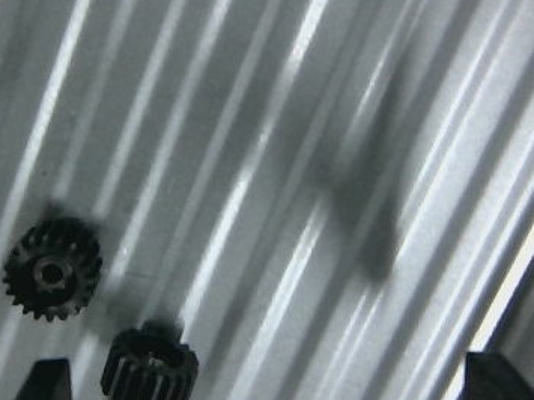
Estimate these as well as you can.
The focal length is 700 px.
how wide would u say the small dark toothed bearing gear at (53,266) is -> 21 millimetres
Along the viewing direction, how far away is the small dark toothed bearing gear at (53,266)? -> 159 millimetres
